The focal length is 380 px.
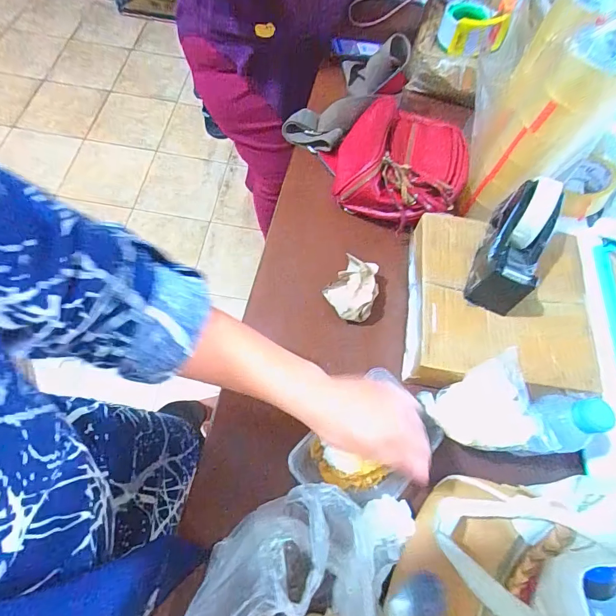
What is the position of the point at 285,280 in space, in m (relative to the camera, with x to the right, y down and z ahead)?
(-0.034, -0.042, 0.582)

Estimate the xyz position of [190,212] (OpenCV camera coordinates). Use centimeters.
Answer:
(-45.9, -37.1, 147.7)

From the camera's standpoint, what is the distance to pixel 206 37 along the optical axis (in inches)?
31.06

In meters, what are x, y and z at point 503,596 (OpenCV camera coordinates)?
(0.137, 0.202, 0.265)

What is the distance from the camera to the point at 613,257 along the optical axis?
1.763 ft

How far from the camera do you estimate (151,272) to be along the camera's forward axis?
0.950 ft

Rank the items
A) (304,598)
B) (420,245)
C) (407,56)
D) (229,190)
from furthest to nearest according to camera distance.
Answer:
(229,190)
(407,56)
(420,245)
(304,598)

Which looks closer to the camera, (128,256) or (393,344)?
(128,256)

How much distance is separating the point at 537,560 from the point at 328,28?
1043 millimetres

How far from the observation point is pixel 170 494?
1.868 ft

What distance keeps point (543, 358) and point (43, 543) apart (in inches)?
20.56

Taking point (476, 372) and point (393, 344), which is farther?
point (393, 344)

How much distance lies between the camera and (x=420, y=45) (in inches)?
27.94

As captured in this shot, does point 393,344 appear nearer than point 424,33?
Yes

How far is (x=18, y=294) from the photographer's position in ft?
0.678

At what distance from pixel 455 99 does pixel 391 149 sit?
0.302 m

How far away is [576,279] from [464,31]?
0.489m

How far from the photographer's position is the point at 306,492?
0.352 metres

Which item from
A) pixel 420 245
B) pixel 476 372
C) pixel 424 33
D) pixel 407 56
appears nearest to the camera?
pixel 476 372

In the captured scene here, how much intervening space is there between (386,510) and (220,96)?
914 millimetres

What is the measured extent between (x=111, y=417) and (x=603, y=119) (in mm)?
708

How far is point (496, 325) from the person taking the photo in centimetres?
49.1

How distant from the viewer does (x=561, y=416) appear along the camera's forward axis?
40.4 cm
